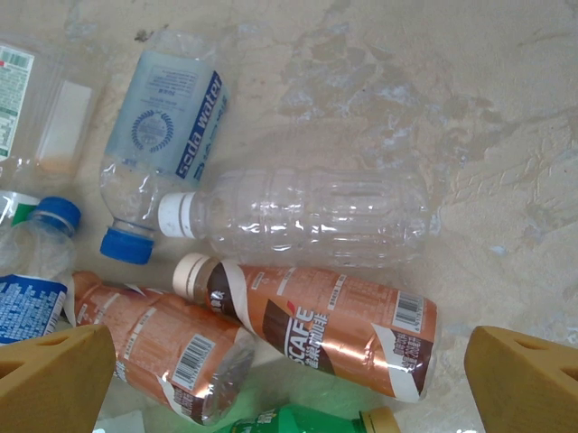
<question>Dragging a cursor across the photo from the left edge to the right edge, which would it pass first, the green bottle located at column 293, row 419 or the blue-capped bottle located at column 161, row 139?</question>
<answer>The blue-capped bottle.</answer>
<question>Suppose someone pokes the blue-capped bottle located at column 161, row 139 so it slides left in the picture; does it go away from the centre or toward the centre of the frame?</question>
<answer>Away from the centre.</answer>
